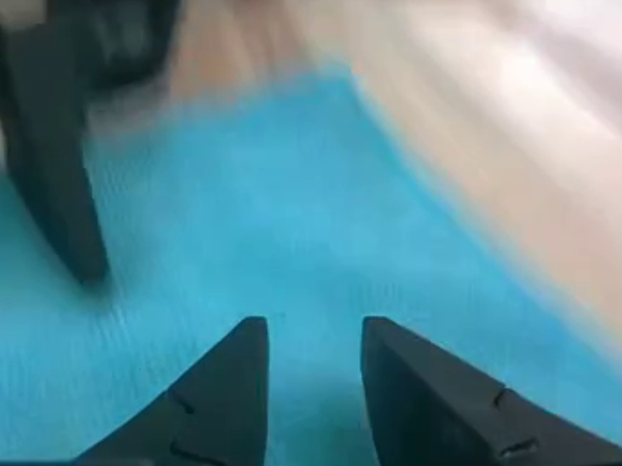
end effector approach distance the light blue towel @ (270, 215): 0.069 m
